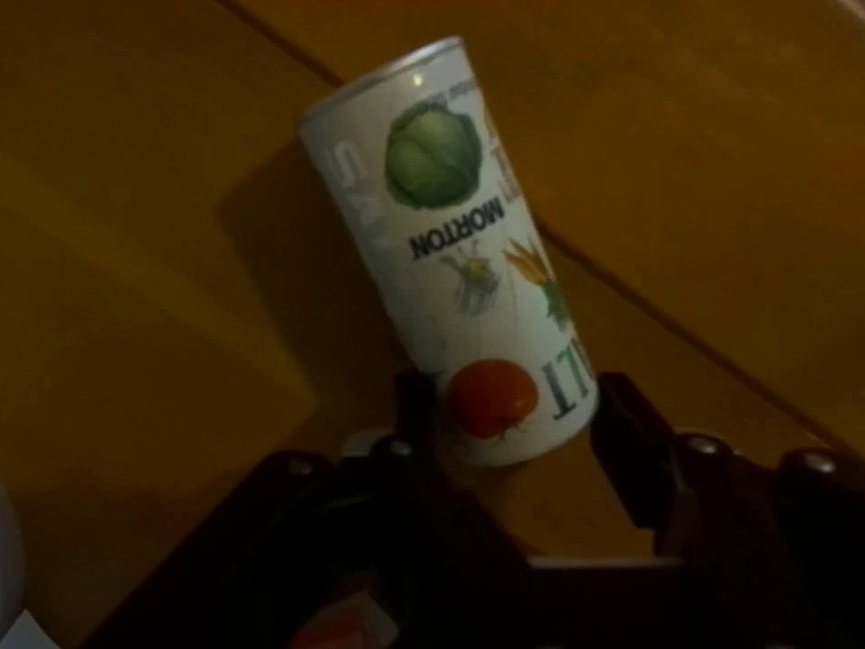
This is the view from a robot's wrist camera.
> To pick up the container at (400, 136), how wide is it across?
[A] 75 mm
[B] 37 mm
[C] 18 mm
[B]
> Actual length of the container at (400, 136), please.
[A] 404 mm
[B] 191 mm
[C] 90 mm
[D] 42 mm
[C]
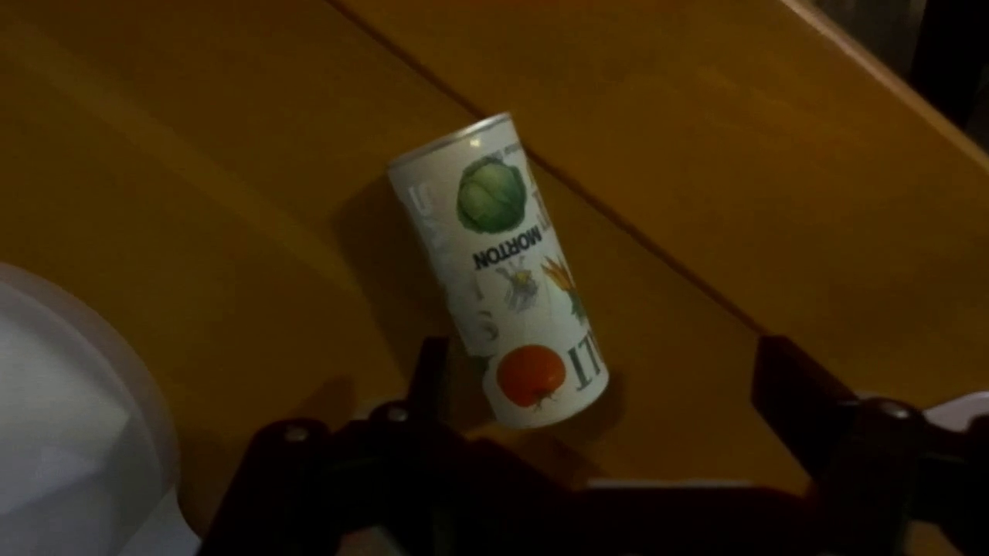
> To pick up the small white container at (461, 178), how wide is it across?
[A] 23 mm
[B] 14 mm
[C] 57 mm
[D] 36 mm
[D]
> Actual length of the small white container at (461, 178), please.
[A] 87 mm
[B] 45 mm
[A]
